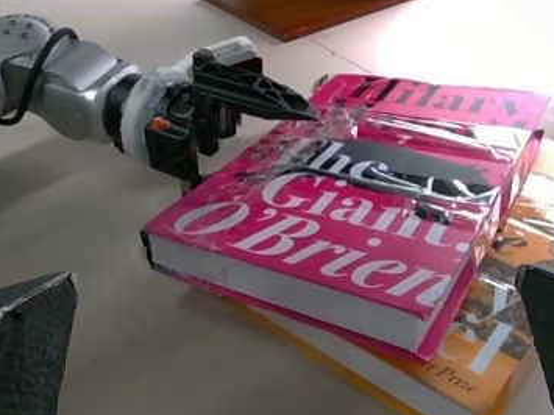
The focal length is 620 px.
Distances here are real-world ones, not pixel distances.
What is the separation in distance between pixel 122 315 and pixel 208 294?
1.85 inches

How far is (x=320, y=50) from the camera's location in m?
0.556

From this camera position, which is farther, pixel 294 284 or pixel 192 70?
pixel 192 70

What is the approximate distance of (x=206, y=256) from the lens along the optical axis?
288mm

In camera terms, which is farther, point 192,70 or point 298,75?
point 298,75

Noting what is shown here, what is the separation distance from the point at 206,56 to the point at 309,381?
18.9cm

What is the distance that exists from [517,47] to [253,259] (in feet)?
1.243

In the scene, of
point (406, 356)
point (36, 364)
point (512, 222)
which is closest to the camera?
point (36, 364)

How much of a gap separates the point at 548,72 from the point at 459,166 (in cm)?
22.7

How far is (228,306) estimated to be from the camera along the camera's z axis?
1.073ft

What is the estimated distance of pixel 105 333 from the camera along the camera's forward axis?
31.4cm

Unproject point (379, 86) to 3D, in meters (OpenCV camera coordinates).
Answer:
(0.065, -0.077, 0.402)

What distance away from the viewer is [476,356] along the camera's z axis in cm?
27.3

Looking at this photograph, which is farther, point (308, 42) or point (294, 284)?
point (308, 42)

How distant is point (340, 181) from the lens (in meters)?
0.325

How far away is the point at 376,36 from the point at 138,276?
34.2 cm

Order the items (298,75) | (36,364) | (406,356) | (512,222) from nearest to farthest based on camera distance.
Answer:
(36,364) → (406,356) → (512,222) → (298,75)

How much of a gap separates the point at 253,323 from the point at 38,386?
0.792 ft

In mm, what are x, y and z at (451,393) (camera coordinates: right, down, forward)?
(72, 78, 259)

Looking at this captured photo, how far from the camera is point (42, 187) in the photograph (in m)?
0.410

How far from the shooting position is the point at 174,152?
0.350 meters

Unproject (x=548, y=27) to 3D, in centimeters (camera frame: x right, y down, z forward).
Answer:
(24.2, -16.1, 57.2)

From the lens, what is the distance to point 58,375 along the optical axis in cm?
9.0
